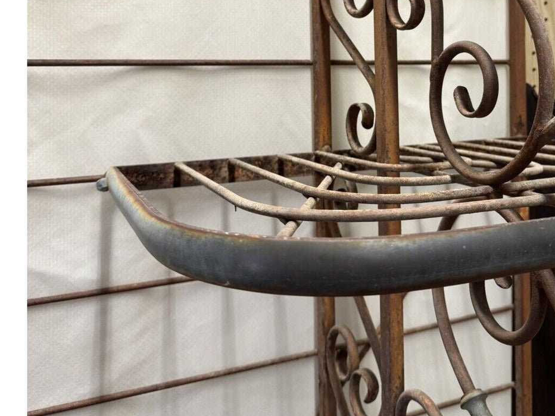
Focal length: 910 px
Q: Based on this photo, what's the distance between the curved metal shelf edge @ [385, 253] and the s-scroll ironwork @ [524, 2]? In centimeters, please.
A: The distance is about 23.7 centimeters.
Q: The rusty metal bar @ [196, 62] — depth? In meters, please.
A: I'd estimate 1.101 meters.
